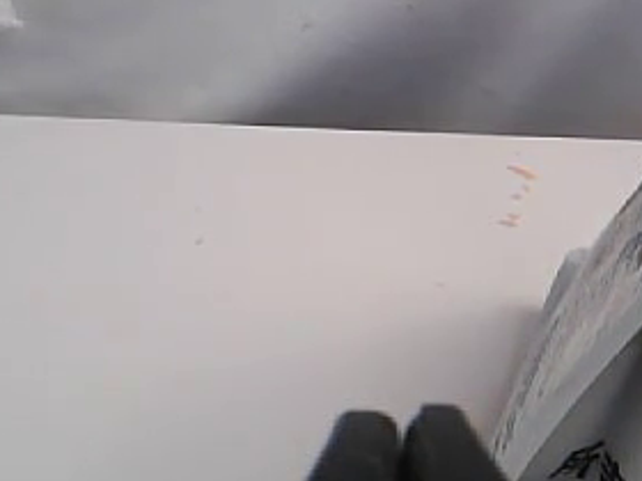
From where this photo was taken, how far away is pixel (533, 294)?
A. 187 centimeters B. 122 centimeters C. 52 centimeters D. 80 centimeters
C. 52 centimeters
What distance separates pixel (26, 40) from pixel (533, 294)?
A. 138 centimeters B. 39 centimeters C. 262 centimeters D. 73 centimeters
B. 39 centimeters
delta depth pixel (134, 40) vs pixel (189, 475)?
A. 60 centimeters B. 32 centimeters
B. 32 centimeters
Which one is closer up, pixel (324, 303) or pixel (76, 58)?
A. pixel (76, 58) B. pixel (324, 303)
B. pixel (324, 303)
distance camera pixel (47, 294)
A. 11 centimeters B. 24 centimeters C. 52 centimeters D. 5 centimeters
C. 52 centimeters
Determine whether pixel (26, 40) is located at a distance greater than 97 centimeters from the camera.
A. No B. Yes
A. No
